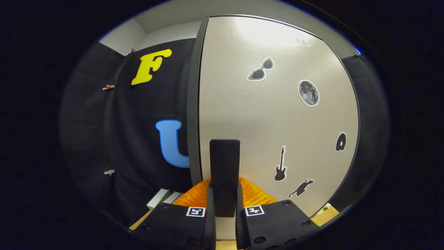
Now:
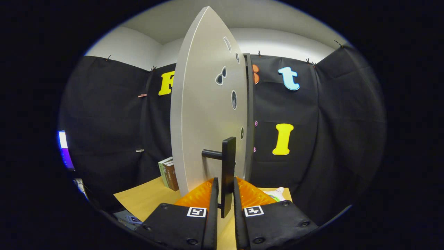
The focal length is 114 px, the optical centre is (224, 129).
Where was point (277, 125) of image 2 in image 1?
hidden
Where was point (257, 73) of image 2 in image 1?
hidden
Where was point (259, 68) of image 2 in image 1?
hidden
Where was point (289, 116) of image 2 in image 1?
hidden
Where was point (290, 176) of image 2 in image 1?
hidden
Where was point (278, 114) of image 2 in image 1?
hidden
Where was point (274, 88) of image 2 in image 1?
hidden
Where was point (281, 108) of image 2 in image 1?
hidden
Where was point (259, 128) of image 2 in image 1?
hidden
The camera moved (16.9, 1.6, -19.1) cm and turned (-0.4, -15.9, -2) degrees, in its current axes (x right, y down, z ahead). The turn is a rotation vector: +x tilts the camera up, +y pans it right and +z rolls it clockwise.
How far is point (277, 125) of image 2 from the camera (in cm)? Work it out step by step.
Match in image 1: hidden, so can't triangulate
Estimated depth ≈ 82.4 cm
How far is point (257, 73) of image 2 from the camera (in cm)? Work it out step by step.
Match in image 1: hidden, so can't triangulate
Estimated depth ≈ 80.1 cm
